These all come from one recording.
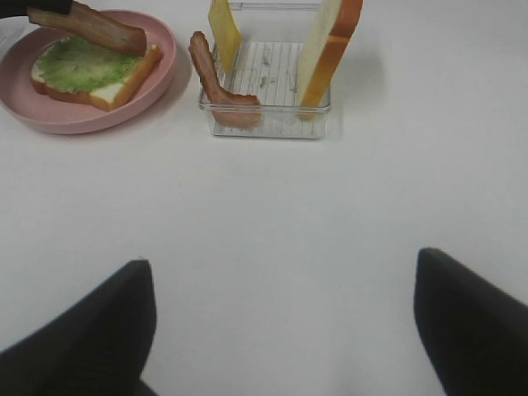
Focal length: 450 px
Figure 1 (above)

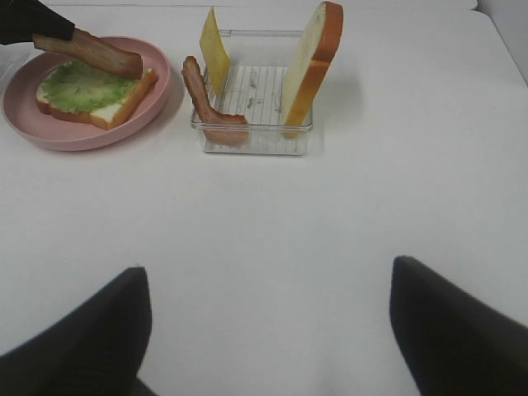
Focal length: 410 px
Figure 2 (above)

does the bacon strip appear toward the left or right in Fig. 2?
Left
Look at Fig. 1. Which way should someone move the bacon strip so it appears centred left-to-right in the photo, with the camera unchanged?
Right
